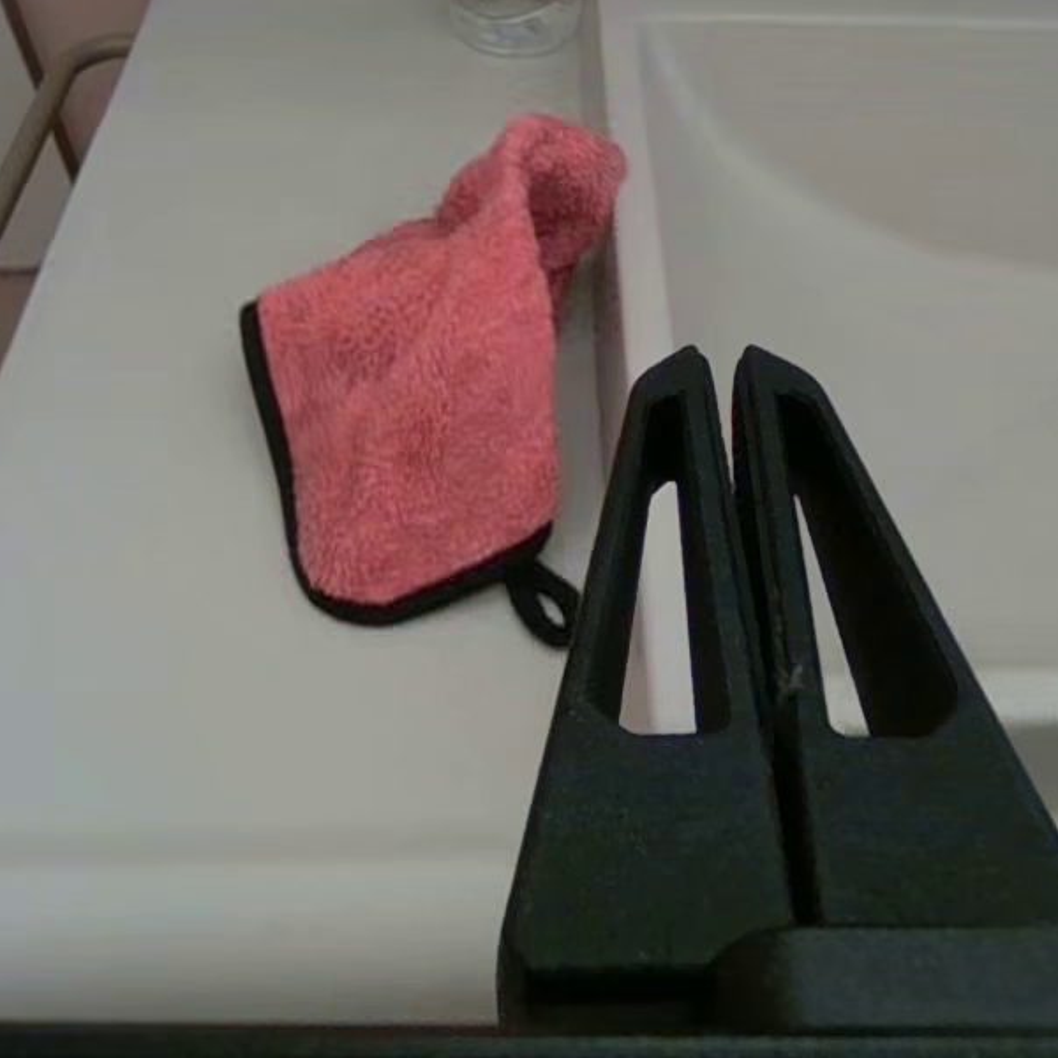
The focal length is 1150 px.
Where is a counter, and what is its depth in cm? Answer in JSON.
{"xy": [106, 670], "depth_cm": 34.6}
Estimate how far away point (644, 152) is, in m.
0.442
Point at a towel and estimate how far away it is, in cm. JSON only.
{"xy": [415, 379], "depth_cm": 34.8}
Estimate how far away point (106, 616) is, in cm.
35.7
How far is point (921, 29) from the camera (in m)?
0.520
